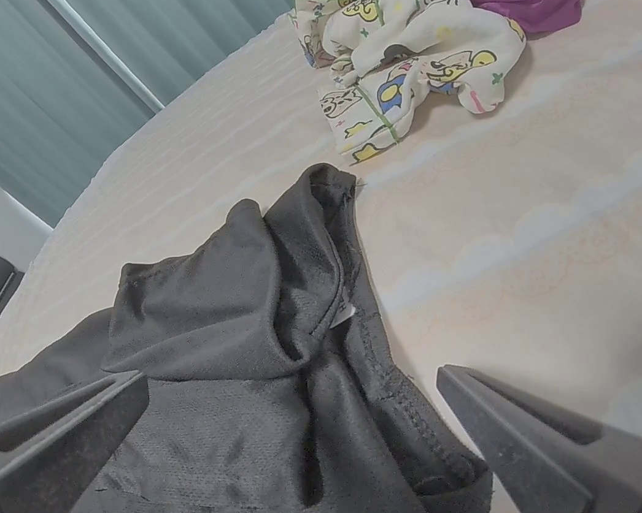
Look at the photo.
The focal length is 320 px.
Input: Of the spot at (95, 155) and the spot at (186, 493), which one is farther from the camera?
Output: The spot at (95, 155).
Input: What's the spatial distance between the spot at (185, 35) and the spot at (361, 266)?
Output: 159.9 cm.
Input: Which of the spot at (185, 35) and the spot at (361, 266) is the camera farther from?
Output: The spot at (185, 35).
